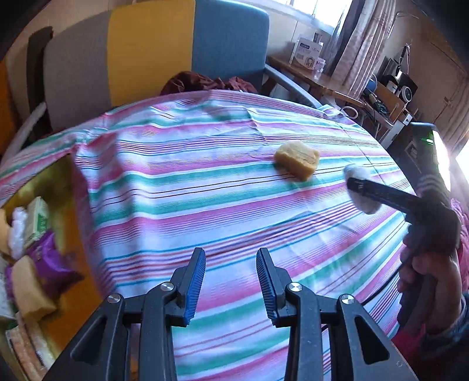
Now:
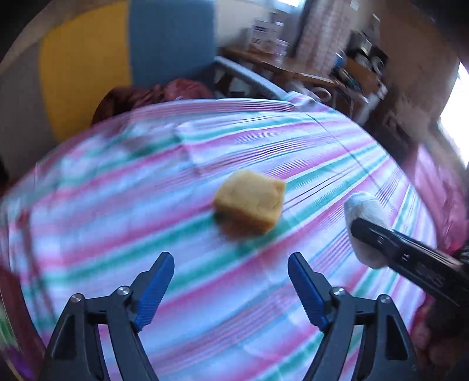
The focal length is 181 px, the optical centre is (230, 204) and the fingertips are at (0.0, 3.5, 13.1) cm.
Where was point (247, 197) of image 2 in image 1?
[297, 154]
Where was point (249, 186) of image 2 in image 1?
[299, 148]
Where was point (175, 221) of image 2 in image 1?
[248, 161]
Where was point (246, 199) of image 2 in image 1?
[297, 155]
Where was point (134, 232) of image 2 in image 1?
[219, 161]
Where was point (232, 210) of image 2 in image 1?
[288, 158]
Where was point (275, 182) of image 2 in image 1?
[314, 150]
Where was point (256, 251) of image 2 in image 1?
[300, 189]
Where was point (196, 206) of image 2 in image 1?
[263, 156]
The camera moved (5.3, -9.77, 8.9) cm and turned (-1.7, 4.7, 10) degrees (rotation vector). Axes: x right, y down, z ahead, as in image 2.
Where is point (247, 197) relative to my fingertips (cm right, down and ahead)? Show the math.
Same point in image 1: (297, 154)
Lens distortion: too large to triangulate
Depth: about 18.5 cm
Right of the camera = (x - centre x) * depth / focal length = (247 - 230) * 18.5 / 181 = 1.7 cm
Down from the camera = (y - centre y) * depth / focal length = (197 - 204) * 18.5 / 181 = -0.7 cm
Offset = (right, down, depth) - fingertips = (1.7, -0.7, 18.5) - (0.0, 3.5, 13.1) = (1.7, -4.2, 5.4) cm
Between the fingers? no
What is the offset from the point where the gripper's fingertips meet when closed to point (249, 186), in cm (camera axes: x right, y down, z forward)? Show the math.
Same point in image 1: (299, 148)
Lens distortion: too large to triangulate
Depth: about 19.1 cm
Right of the camera = (x - centre x) * depth / focal length = (249 - 230) * 19.1 / 181 = 2.0 cm
Down from the camera = (y - centre y) * depth / focal length = (186 - 204) * 19.1 / 181 = -1.9 cm
Offset = (right, down, depth) - fingertips = (2.0, -1.9, 19.1) - (0.0, 3.5, 13.1) = (2.0, -5.4, 6.0) cm
Between the fingers? no
